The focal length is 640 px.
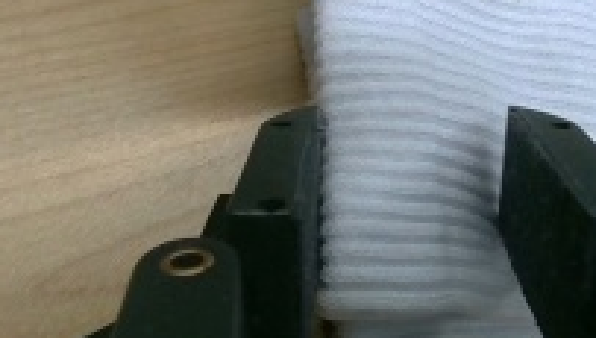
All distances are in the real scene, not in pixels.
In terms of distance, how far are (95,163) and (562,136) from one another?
79 millimetres

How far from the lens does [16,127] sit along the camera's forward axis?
0.385ft

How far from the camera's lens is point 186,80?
124 mm

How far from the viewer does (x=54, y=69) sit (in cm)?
12.2

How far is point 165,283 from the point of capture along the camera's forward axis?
0.066 metres

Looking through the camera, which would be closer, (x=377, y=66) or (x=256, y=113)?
(x=377, y=66)

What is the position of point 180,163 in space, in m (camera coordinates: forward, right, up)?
(0.118, -0.021, 0.001)

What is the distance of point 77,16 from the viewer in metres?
0.127

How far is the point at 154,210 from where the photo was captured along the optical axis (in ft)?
0.374

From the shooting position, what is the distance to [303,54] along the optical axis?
12.2 cm

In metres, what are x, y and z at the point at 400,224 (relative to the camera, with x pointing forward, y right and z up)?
(0.095, 0.016, -0.008)

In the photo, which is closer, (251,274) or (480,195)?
(251,274)

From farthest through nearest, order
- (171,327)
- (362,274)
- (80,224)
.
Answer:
(80,224) → (362,274) → (171,327)

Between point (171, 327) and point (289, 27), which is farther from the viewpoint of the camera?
point (289, 27)

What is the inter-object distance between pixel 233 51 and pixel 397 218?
53 mm

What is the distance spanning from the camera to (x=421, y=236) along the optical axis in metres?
0.095

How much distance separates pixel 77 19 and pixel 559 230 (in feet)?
0.322

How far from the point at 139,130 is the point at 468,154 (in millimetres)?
60

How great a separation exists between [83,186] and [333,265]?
0.162ft

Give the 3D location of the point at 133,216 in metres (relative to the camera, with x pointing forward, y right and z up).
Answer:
(0.114, -0.028, -0.008)

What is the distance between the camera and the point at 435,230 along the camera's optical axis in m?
0.096

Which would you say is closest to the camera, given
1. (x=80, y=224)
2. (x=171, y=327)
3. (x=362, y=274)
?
(x=171, y=327)
